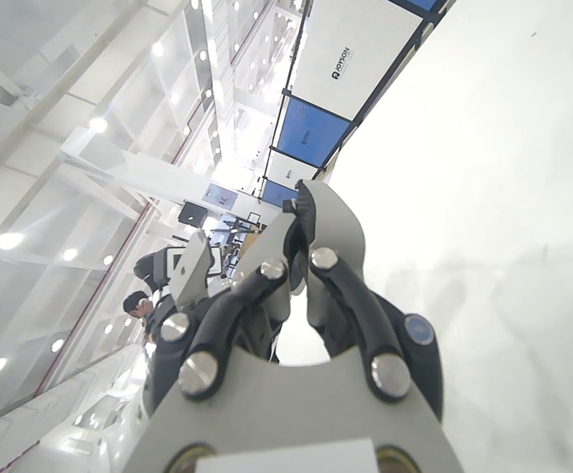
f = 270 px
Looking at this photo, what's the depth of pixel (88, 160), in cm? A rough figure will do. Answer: 531
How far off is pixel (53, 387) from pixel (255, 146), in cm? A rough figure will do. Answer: 833
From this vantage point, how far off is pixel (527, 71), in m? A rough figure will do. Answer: 0.16
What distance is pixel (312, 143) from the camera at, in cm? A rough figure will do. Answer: 378
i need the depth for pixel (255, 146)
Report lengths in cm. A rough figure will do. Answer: 792
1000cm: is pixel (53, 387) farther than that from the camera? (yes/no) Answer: no
